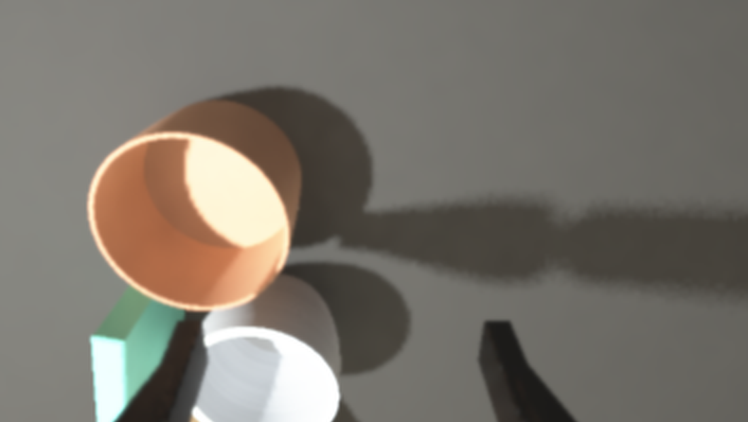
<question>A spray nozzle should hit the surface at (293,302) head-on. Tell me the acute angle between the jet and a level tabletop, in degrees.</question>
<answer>8</answer>
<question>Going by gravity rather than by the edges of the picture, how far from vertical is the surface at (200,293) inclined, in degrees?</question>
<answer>1</answer>
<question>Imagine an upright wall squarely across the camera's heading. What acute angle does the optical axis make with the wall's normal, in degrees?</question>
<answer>61</answer>
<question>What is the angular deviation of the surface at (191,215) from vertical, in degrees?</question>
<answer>90</answer>
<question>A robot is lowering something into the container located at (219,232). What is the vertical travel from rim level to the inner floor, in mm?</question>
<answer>35</answer>
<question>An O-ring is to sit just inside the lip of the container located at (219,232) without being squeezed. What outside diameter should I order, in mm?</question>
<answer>62</answer>
